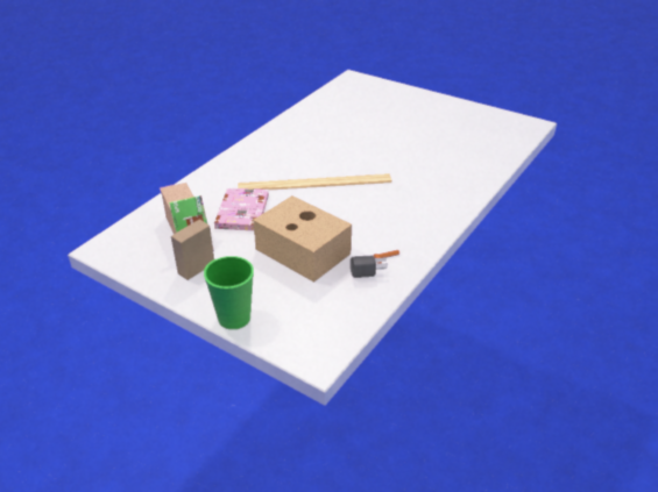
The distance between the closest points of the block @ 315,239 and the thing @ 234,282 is 10.1cm.
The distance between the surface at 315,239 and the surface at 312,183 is 24.3cm.
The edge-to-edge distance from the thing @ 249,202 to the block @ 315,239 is 3.0cm.
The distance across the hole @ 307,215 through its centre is 2.7cm.
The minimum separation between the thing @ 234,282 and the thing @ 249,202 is 18.2cm.
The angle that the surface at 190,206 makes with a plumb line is 23 degrees.
